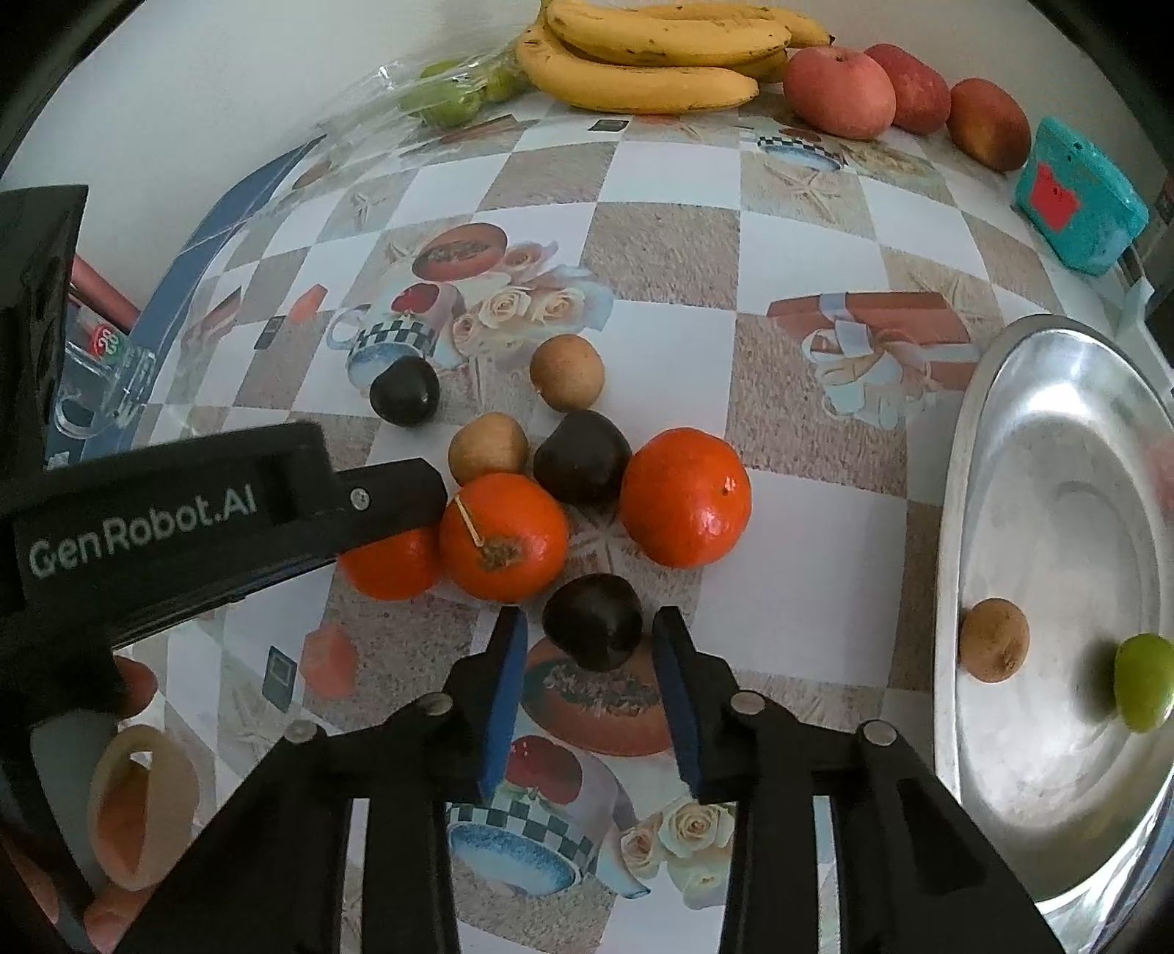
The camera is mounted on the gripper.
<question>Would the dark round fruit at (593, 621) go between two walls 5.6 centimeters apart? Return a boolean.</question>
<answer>true</answer>
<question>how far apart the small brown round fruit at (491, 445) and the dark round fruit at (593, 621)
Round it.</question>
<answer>~6 centimeters</answer>
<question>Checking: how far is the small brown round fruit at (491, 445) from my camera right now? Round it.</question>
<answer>The small brown round fruit at (491, 445) sits about 13 centimeters away.</answer>
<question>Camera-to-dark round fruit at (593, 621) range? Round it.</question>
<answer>Roughly 11 centimeters.</answer>
